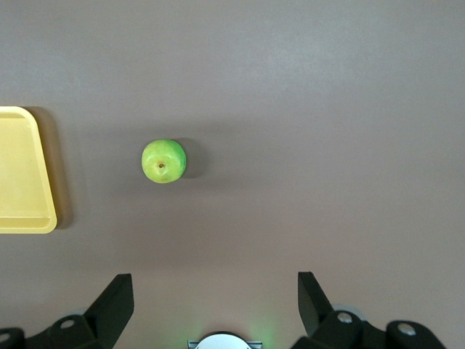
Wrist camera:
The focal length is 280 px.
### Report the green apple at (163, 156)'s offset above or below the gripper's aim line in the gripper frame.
Go 0.054m up.

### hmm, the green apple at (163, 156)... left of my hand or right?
Hmm, left.

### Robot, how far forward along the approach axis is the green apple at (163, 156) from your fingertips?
The green apple at (163, 156): 0.342m.

